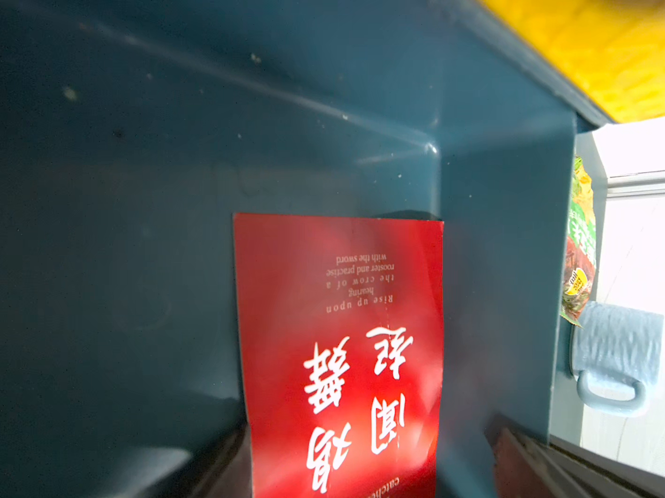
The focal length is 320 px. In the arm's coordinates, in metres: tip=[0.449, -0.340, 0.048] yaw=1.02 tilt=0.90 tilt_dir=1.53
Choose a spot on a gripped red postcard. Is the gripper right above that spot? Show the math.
Gripped red postcard: at (337, 282)
Going straight down, the gripper lands at: (347, 433)
Gap right in the picture ≈ -0.004 m
Gap up in the picture ≈ 0.048 m
Picture right, in the arm's axes = (cos(yaw), sin(yaw)) = (cos(1.02), sin(1.02)) = (0.523, 0.852)
Picture up, in the arm's axes = (-sin(yaw), cos(yaw)) = (-0.852, 0.523)
Move = gap right · picture right + gap up · picture up = -0.004 · (0.523, 0.852) + 0.048 · (-0.852, 0.523) = (-0.043, 0.022) m
Goal = tip + move = (0.449, -0.340) + (-0.043, 0.022) = (0.406, -0.318) m
Distance to move = √((-0.043)² + 0.022²) = 0.048 m
Lined up (within 0.02 m)? 0.048 ≥ 0.02, so no
